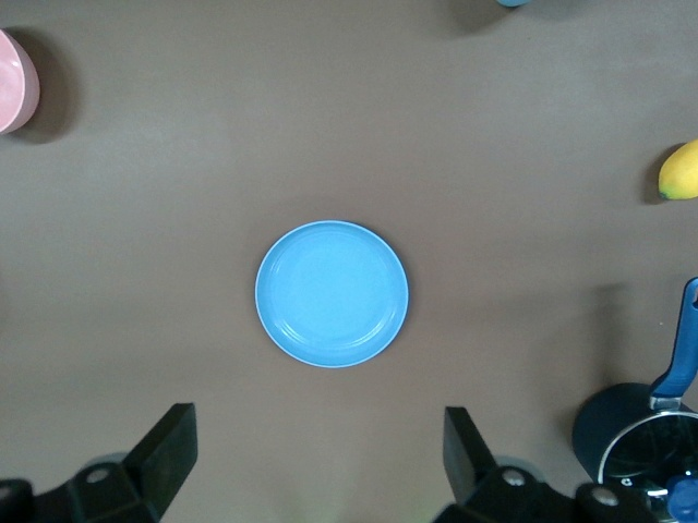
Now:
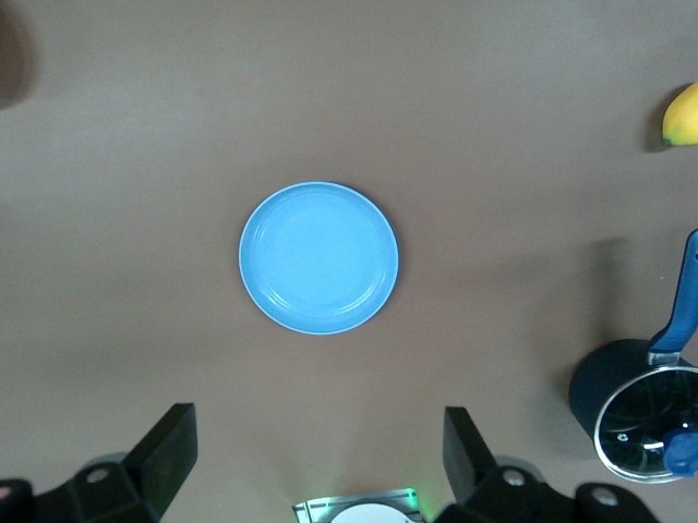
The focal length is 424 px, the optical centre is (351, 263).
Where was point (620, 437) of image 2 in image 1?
[623, 482]
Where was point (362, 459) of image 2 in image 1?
[365, 496]
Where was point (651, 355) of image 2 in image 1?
[653, 399]
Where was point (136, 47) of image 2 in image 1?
[173, 92]
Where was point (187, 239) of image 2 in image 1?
[206, 270]
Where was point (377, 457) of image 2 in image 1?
[380, 494]
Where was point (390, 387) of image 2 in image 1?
[396, 423]
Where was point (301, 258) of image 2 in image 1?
[315, 293]
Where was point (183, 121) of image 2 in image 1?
[211, 160]
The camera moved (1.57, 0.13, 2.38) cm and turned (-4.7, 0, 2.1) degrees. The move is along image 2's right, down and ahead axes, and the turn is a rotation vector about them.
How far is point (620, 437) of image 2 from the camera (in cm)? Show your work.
In image 1: (623, 482)
Lens distortion: small
With the camera's turn undone = (623, 482) rotated by (4.7, 0, -2.1) degrees = (620, 430)
Disparity in y = 430 - 437 = -7 px, too small to triangulate
Depth by eye ≈ 52.4 cm
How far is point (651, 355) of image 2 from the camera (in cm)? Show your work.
In image 1: (653, 399)
Lens distortion: small
With the camera's turn undone = (653, 399) rotated by (4.7, 0, -2.1) degrees = (651, 351)
Disparity in y = 351 - 355 = -4 px, too small to triangulate
Depth by eye ≈ 50.9 cm
